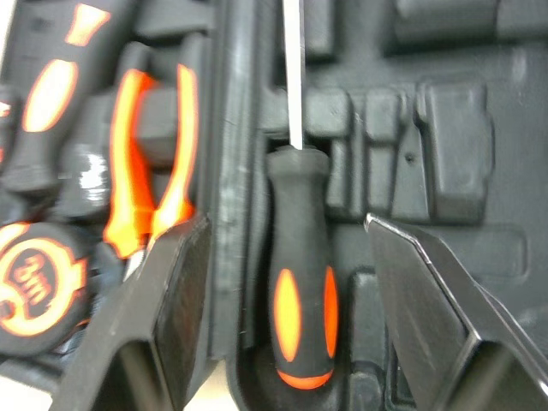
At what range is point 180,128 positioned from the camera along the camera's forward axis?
15.5cm

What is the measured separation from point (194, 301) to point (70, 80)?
0.15 m

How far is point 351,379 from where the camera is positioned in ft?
0.41

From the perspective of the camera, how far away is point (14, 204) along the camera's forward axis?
0.586 feet

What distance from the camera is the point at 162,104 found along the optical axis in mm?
162

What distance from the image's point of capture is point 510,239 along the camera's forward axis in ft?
0.41

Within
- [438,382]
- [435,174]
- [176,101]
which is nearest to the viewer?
[438,382]

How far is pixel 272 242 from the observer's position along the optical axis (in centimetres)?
13.8

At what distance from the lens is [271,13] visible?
147mm

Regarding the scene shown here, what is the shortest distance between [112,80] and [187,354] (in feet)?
0.53

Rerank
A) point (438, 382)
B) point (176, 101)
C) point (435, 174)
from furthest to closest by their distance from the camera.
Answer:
1. point (176, 101)
2. point (435, 174)
3. point (438, 382)

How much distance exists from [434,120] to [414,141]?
1.0 cm

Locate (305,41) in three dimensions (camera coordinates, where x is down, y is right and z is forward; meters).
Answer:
(-0.070, 0.013, 0.146)

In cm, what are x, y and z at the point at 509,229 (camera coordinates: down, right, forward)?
(1.0, 8.7, 12.4)

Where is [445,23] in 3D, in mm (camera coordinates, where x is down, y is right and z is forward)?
(-71, 67, 131)

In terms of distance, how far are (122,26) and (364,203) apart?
15.1 centimetres

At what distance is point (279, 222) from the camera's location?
13.7cm

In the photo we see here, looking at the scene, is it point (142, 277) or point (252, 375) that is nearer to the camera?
point (142, 277)

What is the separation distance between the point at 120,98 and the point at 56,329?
0.11 m

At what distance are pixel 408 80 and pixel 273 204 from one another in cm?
7.4

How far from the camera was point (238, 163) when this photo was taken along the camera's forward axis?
0.14 m

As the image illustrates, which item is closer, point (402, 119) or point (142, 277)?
point (142, 277)

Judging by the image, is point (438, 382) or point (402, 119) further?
point (402, 119)
